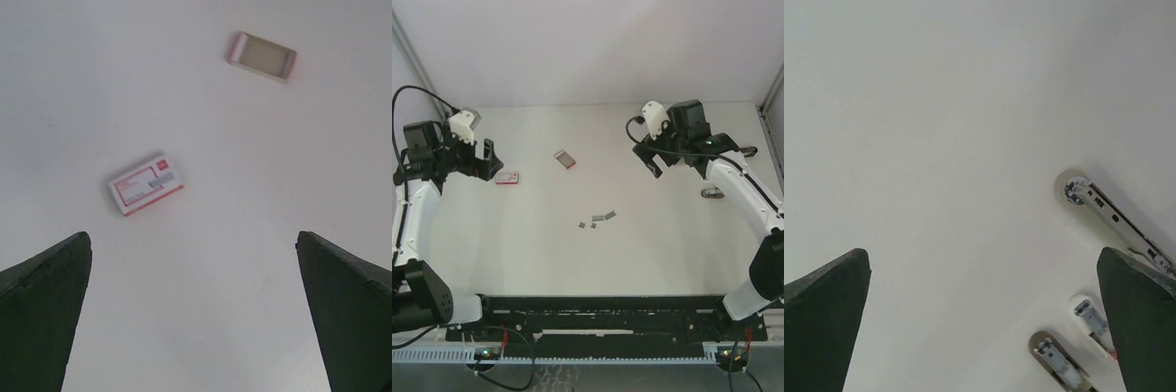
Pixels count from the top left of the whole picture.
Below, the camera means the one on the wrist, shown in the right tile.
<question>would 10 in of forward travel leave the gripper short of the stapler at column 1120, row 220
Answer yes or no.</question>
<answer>no</answer>
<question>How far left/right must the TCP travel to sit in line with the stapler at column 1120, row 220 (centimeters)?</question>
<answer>right: 13.0 cm</answer>
